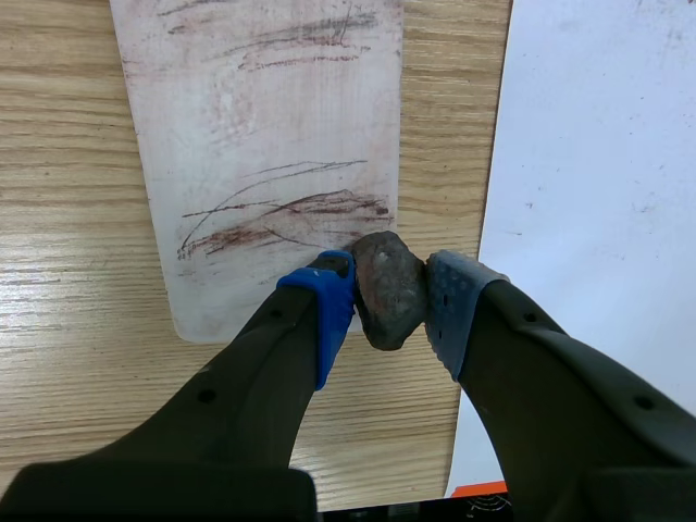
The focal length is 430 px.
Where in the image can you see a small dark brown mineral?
(386, 287)

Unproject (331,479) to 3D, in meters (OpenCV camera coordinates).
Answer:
(-0.008, 0.080, 0.161)

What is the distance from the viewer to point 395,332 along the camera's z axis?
0.120 meters

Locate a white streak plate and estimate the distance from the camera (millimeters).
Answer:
(262, 143), 95 millimeters

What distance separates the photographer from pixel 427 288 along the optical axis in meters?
0.124

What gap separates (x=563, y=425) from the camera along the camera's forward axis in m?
0.079

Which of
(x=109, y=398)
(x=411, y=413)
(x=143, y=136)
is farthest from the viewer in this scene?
(x=411, y=413)

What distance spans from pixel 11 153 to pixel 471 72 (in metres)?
0.115

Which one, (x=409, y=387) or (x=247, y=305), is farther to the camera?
(x=409, y=387)

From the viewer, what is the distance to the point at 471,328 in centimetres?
10.7

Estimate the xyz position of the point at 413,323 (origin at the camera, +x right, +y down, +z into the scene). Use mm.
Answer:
(18, 16, 122)

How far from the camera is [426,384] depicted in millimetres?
149

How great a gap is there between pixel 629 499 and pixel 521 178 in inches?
3.67

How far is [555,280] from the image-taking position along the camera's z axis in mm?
140

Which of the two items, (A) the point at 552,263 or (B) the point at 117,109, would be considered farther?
(A) the point at 552,263

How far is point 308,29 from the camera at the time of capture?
88 mm

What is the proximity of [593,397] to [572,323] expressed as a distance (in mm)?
84

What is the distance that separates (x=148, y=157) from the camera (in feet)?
0.305

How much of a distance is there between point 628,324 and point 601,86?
8.5 centimetres
